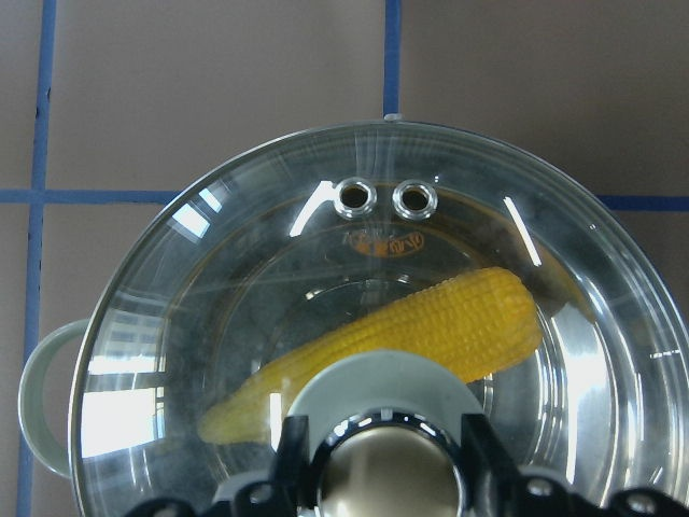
Quick one: depth of the spot at pixel column 364, row 465?
=> Around 133 millimeters.
Range to the spot at pixel column 265, row 316?
=> Depth: 241 millimeters.
Estimate the distance between the camera and the spot at pixel column 646, row 441.
=> I'd estimate 199 millimeters.
